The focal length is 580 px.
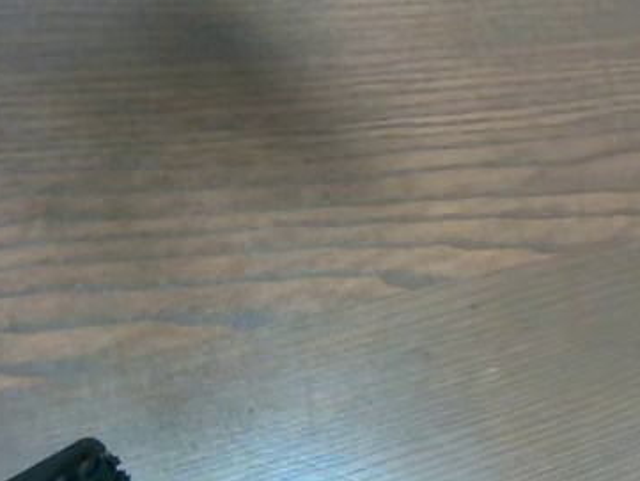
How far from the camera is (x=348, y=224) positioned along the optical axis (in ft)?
0.99

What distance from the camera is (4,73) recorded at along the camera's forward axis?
28.2 centimetres

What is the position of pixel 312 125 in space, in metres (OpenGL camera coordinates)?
(-0.003, 0.060, -0.307)

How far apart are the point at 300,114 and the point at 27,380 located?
0.18 meters

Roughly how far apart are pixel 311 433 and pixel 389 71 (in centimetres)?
19.7

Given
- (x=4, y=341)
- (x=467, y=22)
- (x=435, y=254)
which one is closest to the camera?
(x=4, y=341)

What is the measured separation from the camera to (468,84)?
13.02 inches

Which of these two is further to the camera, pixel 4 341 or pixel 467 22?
pixel 467 22

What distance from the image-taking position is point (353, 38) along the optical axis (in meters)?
0.32

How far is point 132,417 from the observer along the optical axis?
267mm

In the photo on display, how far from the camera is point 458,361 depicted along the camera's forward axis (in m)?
0.30

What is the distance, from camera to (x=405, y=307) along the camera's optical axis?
300 millimetres

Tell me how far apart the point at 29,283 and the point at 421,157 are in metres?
0.20

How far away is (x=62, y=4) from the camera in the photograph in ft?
0.96

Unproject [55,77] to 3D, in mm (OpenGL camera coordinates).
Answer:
(-121, 75, -286)

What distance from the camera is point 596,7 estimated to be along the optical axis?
36.0 centimetres

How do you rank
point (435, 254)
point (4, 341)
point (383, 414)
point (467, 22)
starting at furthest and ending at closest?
1. point (467, 22)
2. point (435, 254)
3. point (383, 414)
4. point (4, 341)

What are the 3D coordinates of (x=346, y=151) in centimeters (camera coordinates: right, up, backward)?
(1.5, 4.7, -30.9)

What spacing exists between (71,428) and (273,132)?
0.546 ft

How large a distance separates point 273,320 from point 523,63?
0.703 feet

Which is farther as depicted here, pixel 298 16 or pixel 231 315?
pixel 298 16

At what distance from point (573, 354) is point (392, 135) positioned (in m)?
0.16

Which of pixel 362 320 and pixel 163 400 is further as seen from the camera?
pixel 362 320
